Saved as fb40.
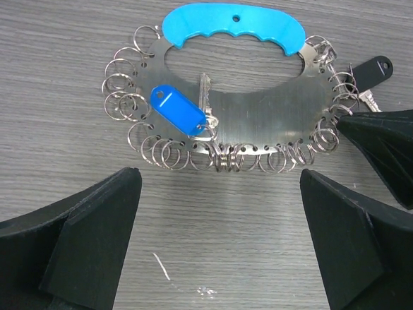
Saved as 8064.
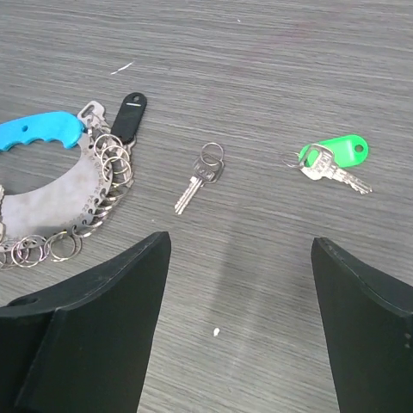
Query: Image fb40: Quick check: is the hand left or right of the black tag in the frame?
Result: Left
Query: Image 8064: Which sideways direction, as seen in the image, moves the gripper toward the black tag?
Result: Left
